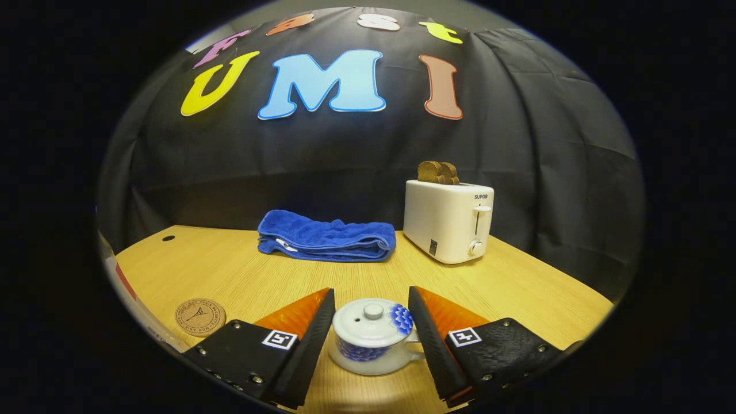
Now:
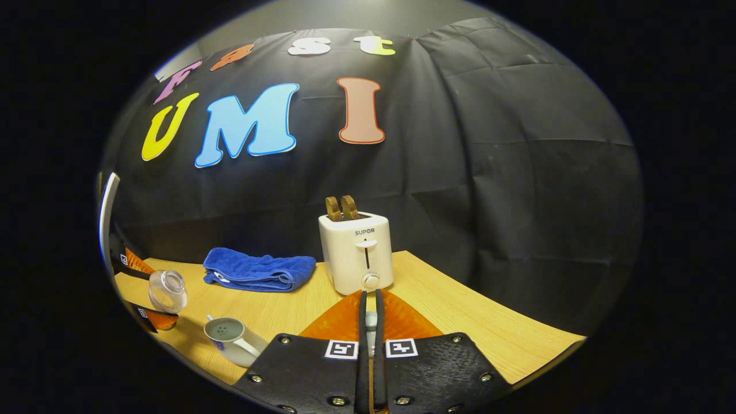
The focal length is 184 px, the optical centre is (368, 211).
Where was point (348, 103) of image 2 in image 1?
[431, 78]
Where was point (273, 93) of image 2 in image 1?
[355, 56]
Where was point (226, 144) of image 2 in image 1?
[301, 97]
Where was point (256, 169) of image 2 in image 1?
[336, 126]
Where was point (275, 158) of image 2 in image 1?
[358, 118]
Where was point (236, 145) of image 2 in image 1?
[314, 98]
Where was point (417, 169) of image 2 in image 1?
[491, 150]
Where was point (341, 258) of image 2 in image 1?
[455, 222]
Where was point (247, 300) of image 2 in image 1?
[331, 272]
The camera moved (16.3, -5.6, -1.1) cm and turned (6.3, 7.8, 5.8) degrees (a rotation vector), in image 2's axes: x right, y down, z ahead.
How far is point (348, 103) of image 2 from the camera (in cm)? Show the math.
In image 1: (431, 78)
Lens distortion: too large to triangulate
Estimated depth ≈ 52.3 cm
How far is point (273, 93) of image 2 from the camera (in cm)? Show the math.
In image 1: (355, 56)
Lens distortion: too large to triangulate
Estimated depth ≈ 43.1 cm
